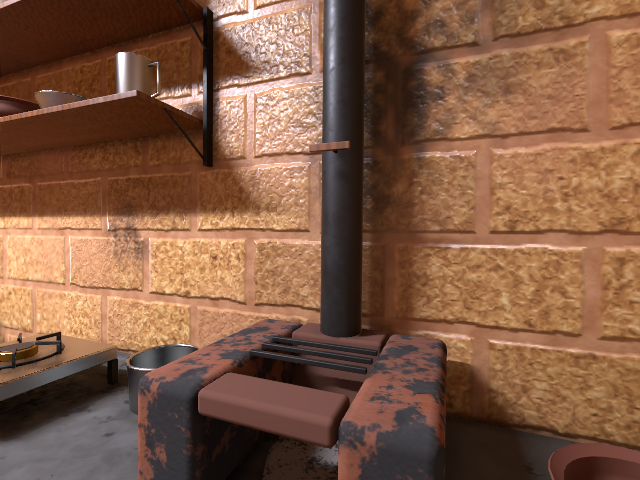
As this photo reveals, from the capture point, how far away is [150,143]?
1134 millimetres

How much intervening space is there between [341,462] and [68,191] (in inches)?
55.85

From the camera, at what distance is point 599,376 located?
2.261ft

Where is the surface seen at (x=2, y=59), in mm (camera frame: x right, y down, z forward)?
(-1244, -707, 1296)

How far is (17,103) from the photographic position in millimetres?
1113

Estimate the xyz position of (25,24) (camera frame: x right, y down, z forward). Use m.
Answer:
(-0.956, -0.700, 1.074)

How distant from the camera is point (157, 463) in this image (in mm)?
525

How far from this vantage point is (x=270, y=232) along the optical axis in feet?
3.177

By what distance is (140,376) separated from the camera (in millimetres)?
775

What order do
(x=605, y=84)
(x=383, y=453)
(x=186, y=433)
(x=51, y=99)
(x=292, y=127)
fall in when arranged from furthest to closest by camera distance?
(x=51, y=99)
(x=292, y=127)
(x=605, y=84)
(x=186, y=433)
(x=383, y=453)

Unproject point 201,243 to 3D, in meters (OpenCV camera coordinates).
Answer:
(-0.380, 0.011, 1.061)

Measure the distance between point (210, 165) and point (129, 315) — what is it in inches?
24.67

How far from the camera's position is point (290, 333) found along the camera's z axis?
804 millimetres

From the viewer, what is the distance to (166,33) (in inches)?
43.31

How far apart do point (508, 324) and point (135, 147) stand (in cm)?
126.0

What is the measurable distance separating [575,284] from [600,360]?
162mm

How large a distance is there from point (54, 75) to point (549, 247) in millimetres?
1792

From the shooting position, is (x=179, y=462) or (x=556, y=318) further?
(x=556, y=318)

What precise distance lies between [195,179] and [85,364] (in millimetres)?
597

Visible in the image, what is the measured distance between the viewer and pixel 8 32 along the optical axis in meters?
1.118

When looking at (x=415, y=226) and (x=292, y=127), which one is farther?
(x=292, y=127)

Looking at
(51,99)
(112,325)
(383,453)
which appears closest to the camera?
(383,453)
